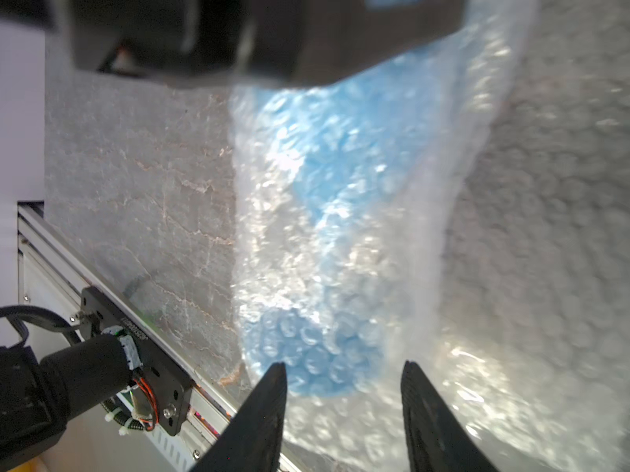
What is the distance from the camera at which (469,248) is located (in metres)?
0.13

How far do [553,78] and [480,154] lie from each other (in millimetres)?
41

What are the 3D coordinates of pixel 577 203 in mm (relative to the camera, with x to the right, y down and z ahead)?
(120, -14, 109)

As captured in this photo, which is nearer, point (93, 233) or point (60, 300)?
point (93, 233)

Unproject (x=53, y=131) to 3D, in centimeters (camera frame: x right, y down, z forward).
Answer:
(-32.3, -12.2, 36.4)

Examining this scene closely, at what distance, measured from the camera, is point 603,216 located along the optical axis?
0.10 metres

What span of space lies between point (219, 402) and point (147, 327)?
116mm

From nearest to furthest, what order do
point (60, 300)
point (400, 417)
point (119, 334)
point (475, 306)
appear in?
point (475, 306), point (400, 417), point (119, 334), point (60, 300)

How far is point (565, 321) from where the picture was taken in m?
0.12

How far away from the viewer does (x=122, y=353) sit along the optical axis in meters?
0.30

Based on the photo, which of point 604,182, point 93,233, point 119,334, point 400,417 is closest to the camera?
point 604,182

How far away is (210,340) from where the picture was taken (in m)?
0.26

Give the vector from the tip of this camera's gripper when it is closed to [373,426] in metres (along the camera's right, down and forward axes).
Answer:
(0.030, 0.072, 0.083)

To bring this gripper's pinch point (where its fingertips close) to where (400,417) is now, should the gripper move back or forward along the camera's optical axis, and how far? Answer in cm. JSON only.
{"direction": "forward", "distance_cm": 7.2}

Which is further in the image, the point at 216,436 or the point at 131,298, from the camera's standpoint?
the point at 131,298

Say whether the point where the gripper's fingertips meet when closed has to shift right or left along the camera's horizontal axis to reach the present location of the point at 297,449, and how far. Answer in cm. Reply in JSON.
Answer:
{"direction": "left", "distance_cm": 2.3}

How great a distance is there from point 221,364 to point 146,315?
0.379ft

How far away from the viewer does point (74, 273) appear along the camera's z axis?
0.38 m

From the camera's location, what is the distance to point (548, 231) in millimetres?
116

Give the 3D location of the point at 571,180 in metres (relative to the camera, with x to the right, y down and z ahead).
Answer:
(0.118, -0.024, 0.109)

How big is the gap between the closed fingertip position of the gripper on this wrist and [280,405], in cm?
2.2

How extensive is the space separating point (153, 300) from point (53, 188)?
22.9 centimetres

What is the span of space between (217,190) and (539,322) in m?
0.23

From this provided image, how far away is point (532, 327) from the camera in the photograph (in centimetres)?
12.4

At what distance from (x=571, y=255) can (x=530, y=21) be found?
0.337 ft

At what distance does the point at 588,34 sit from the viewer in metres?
0.10

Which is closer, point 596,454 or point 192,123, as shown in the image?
point 596,454
